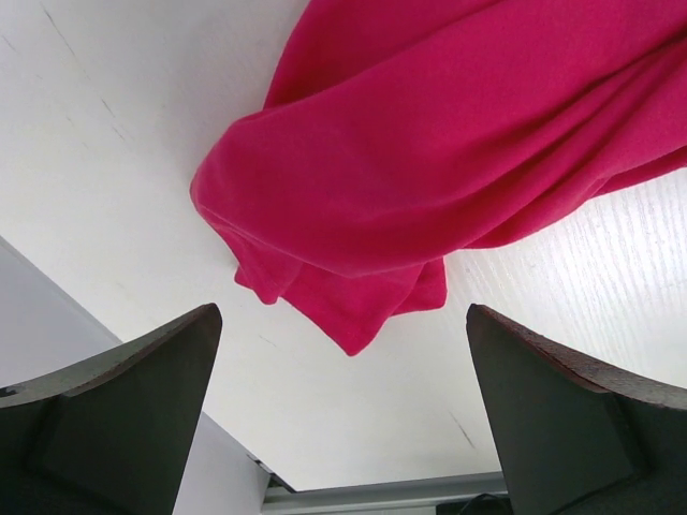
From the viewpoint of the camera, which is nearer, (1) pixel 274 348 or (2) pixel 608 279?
(2) pixel 608 279

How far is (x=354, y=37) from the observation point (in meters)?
0.152

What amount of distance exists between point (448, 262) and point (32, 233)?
258 mm

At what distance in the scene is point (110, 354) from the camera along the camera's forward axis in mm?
97

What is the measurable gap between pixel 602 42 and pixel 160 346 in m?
0.159

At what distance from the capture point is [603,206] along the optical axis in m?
0.198

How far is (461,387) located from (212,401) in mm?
209

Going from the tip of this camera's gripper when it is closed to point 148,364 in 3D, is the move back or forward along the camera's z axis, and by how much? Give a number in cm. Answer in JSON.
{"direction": "back", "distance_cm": 5.2}

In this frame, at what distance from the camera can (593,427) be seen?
0.074m

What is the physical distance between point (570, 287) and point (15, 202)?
0.327 meters

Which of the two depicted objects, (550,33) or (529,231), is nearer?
(550,33)

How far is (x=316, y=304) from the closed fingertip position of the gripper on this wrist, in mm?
112

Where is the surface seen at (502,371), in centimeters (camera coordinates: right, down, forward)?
(4.3, 3.0, 11.6)

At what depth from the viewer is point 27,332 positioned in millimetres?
331

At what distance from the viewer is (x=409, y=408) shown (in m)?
0.325

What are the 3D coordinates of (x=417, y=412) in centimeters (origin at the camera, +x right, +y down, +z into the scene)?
(5.5, 11.5, 32.7)

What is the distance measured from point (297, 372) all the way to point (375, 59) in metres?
0.231

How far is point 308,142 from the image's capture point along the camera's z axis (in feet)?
0.518

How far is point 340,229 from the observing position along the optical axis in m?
0.175

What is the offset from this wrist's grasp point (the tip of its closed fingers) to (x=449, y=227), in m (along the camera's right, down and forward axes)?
(0.042, -0.031, 0.016)

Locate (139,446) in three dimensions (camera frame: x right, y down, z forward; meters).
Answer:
(-0.046, 0.041, 0.093)

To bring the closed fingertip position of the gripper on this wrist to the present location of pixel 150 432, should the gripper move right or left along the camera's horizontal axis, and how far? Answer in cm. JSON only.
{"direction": "left", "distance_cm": 4.5}

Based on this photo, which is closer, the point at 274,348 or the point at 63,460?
the point at 63,460

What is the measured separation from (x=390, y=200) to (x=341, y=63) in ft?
0.180

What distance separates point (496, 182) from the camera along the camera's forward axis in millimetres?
156

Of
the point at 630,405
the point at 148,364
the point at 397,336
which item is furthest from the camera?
the point at 397,336

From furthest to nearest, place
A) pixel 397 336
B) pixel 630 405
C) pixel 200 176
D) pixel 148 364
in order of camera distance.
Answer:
pixel 397 336 > pixel 200 176 > pixel 148 364 > pixel 630 405
